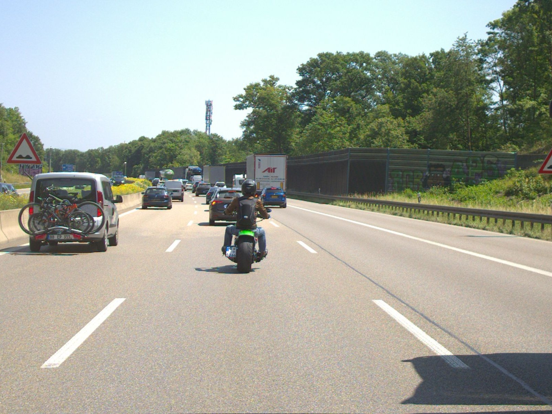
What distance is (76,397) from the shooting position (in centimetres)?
859

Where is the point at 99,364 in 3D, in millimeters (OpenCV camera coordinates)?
(-1535, 1355, 10243)

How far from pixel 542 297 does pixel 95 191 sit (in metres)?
13.4

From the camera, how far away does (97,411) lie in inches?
319

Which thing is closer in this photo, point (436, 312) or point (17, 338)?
point (17, 338)

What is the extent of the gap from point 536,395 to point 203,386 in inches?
98.5

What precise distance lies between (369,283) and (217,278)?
250 cm

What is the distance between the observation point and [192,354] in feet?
35.6

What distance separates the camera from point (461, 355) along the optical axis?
35.9ft

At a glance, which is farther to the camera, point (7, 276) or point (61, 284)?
point (7, 276)

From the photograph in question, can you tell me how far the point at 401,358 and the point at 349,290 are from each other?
23.0ft

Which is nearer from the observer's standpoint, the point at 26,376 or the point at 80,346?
the point at 26,376

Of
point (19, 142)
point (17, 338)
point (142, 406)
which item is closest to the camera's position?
point (142, 406)

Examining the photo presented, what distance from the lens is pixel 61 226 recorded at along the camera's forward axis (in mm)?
25804

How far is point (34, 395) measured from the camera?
862 cm

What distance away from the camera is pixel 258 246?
66.1 ft

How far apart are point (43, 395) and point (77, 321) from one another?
15.6ft

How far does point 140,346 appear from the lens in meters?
11.3

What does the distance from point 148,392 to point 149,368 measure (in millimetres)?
1100

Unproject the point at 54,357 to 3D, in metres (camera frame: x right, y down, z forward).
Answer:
(-1.98, 1.34, 10.53)

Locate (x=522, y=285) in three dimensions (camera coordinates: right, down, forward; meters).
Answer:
(3.99, 1.26, 19.24)

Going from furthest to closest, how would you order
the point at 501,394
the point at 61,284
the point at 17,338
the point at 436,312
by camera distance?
the point at 61,284 → the point at 436,312 → the point at 17,338 → the point at 501,394

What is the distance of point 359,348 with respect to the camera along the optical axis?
11318 mm
